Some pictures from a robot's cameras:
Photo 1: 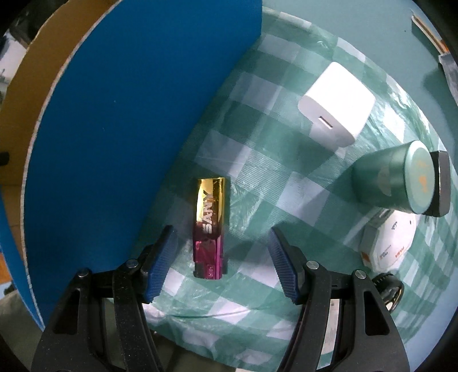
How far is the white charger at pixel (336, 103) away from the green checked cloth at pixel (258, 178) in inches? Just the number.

3.2

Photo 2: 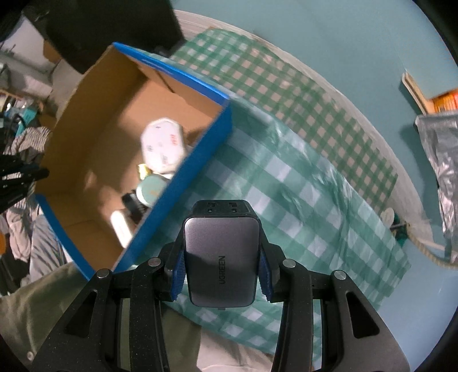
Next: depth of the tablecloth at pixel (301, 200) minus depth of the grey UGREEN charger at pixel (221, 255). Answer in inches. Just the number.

6.6

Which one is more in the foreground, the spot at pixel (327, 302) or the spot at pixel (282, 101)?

spot at pixel (327, 302)

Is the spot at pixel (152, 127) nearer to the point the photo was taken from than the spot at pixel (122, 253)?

No.

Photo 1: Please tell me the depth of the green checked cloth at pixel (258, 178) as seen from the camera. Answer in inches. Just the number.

5.0

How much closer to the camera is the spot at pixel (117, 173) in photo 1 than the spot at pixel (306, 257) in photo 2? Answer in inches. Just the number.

7.3

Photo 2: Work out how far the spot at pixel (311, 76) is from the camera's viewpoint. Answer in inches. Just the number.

21.5

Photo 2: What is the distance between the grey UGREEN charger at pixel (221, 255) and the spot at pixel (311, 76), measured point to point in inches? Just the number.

29.5

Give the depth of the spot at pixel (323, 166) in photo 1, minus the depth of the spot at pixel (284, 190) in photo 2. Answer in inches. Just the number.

-5.7

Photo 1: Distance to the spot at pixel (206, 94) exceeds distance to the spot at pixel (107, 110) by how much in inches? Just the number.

2.7

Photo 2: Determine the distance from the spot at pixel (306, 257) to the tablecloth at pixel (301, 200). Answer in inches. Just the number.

4.0

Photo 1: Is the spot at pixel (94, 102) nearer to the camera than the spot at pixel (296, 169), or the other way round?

spot at pixel (94, 102)

